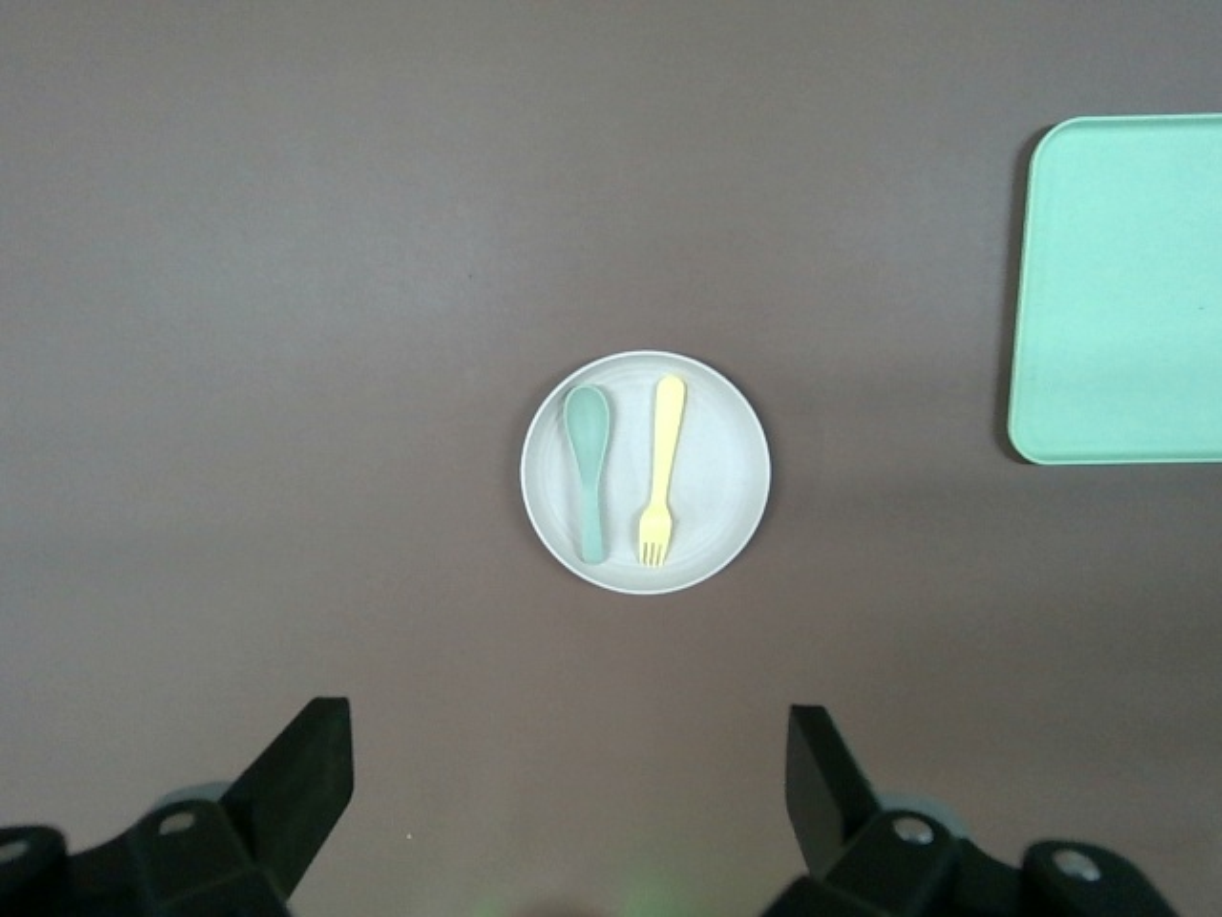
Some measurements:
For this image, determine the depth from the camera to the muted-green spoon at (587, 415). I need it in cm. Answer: 60
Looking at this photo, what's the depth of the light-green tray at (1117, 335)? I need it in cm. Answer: 59
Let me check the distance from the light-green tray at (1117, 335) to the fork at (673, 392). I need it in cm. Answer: 36
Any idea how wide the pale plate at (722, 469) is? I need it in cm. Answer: 20
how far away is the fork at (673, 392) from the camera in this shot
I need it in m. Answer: 0.59
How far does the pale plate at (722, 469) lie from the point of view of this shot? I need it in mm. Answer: 611
